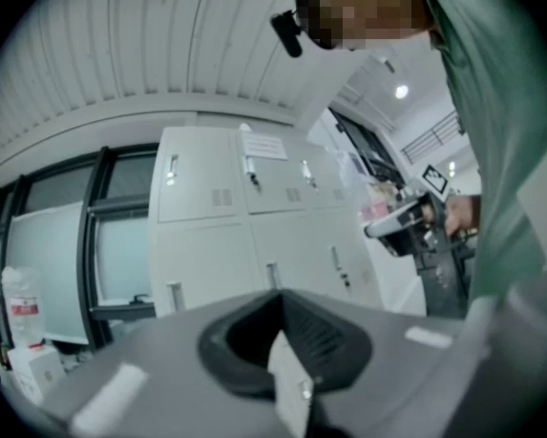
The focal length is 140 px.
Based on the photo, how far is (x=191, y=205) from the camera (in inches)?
16.72

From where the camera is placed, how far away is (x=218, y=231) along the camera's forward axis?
1.408ft

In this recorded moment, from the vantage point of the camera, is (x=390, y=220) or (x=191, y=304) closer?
(x=390, y=220)

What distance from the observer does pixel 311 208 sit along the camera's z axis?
0.604 meters

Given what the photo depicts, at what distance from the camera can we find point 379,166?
3131 mm

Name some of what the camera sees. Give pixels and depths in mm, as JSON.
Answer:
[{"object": "lockers", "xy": [258, 223], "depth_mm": 487}]

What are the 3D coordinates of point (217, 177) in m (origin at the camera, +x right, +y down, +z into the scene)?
(-0.203, -0.151, 0.492)

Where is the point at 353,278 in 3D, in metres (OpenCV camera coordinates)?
(0.352, 0.263, 0.558)

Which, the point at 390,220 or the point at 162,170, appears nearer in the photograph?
the point at 390,220

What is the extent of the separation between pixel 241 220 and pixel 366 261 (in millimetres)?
620

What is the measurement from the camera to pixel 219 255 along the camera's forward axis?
405mm

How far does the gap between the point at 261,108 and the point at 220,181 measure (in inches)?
53.42

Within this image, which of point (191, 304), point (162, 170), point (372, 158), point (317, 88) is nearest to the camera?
point (191, 304)

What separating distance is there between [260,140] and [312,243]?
0.524 meters

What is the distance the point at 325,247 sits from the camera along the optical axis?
0.556 metres

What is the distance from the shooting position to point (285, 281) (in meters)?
0.446

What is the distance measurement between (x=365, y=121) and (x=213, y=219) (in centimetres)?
587.7

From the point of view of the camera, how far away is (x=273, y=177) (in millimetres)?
584
